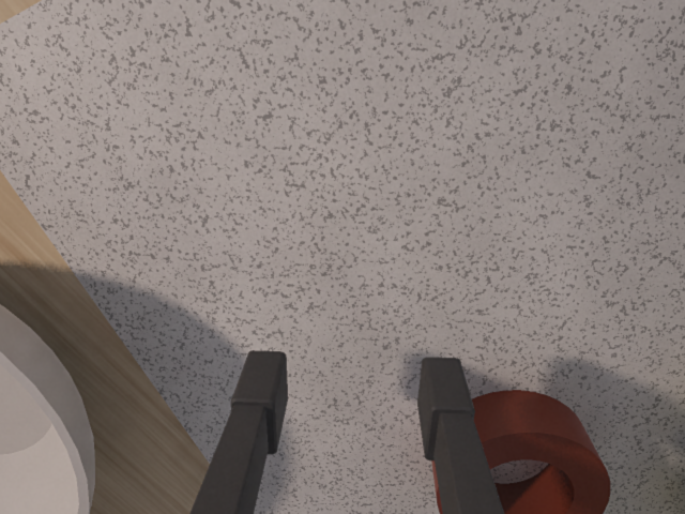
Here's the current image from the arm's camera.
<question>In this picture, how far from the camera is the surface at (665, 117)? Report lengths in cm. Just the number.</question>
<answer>12.0</answer>
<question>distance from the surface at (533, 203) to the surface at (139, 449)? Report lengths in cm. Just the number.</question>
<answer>16.2</answer>
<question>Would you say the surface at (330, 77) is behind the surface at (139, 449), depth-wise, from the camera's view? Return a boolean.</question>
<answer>False</answer>
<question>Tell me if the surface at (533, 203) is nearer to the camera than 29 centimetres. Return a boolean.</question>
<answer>True</answer>
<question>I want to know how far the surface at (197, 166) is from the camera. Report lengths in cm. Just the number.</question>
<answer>13.4</answer>
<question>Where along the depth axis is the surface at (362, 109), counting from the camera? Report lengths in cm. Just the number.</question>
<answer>12.5</answer>
